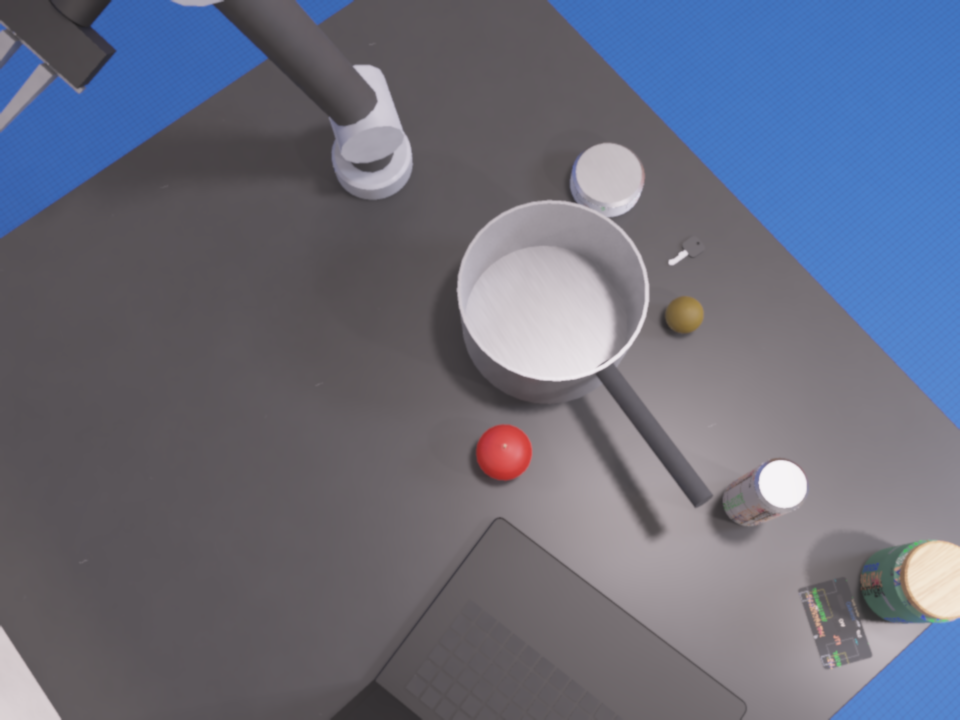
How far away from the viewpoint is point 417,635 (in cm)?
101.3

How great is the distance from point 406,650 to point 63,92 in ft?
5.87

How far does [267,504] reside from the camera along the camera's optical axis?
106.3 centimetres

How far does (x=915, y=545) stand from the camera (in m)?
0.96

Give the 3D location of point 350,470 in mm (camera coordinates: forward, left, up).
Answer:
(1073, 144, -123)

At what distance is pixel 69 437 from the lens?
1083mm

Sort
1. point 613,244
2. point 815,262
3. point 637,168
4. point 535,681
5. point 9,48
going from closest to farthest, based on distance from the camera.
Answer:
point 9,48 < point 535,681 < point 613,244 < point 637,168 < point 815,262

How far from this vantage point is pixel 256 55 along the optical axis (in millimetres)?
2279

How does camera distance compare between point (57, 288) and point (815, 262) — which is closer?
point (57, 288)

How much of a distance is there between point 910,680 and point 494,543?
1.27 m

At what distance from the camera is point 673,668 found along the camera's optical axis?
100.5 cm

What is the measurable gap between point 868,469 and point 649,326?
28.9 centimetres

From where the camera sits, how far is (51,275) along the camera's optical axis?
1.14 metres

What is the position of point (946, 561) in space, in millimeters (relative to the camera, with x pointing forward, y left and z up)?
(937, -452, -195)

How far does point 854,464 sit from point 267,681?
0.68 meters

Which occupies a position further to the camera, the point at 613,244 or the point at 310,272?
the point at 310,272

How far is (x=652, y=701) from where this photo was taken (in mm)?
996

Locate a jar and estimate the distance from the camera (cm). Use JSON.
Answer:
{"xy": [914, 582], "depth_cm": 93.2}
